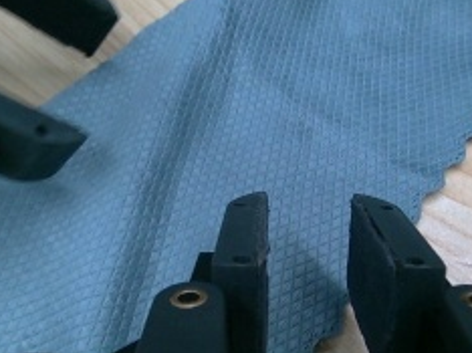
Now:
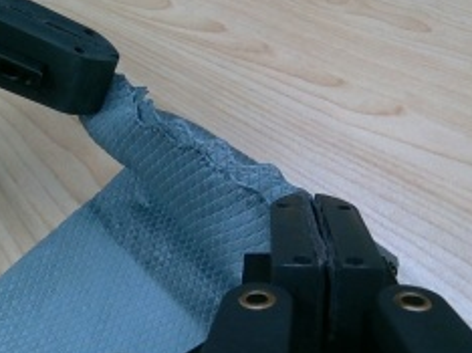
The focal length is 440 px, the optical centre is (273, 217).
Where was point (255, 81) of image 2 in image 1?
out of view
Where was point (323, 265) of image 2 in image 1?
on the gripper
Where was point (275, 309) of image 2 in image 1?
on the gripper
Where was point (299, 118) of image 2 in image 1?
out of view
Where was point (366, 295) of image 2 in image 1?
on the gripper
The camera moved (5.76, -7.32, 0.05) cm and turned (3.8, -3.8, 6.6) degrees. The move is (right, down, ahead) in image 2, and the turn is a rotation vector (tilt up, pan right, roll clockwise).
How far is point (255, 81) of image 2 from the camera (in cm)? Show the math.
Match in image 1: out of view, so can't triangulate
Estimated depth: about 22.2 cm
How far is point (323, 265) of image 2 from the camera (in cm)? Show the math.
Match in image 1: it moves with the camera, so can't triangulate
Estimated depth: about 8.1 cm
